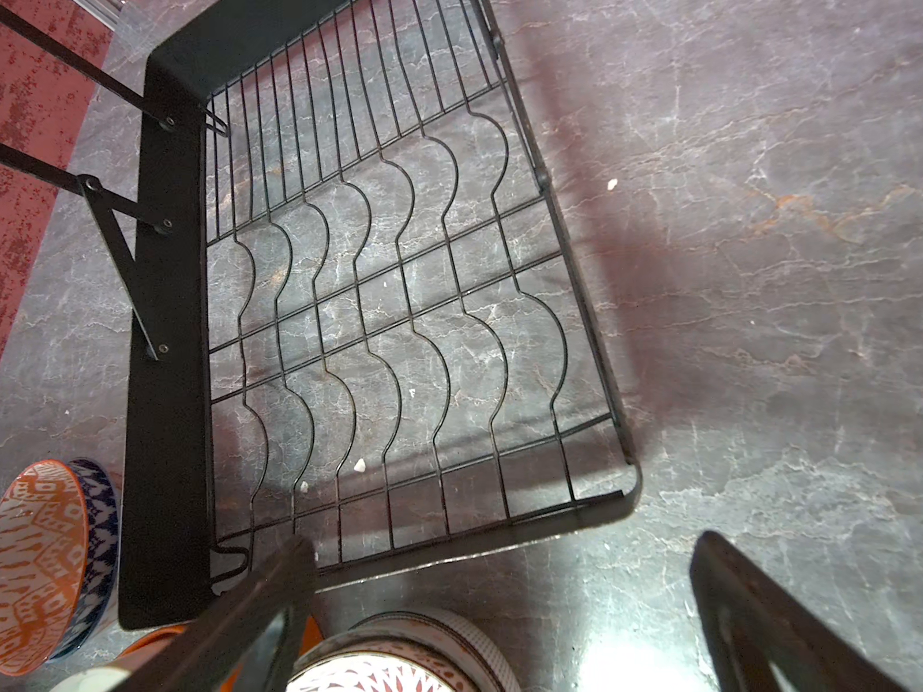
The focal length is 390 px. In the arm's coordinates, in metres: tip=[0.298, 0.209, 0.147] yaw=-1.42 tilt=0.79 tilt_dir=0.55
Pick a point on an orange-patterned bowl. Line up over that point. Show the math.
Orange-patterned bowl: at (35, 564)
Spot straight below the gripper: (582, 492)
Error right in the image ≈ -0.290 m
Error up in the image ≈ -0.037 m
Image right, in the arm's axes = (cos(yaw), sin(yaw)) = (cos(-1.42), sin(-1.42)) = (0.150, -0.989)
Image up, in the arm's axes = (-sin(yaw), cos(yaw)) = (0.989, 0.150)
Move = error right × image right + error up × image up = -0.290 × (0.150, -0.989) + (-0.037) × (0.989, 0.150) = (-0.080, 0.281) m
Target = tip + move = (0.298, 0.209) + (-0.080, 0.281) = (0.218, 0.490) m
Distance to move = √((-0.080)² + 0.281²) = 0.292 m
Lined up already (within 0.02 m)? 0.292 ≥ 0.02, so no
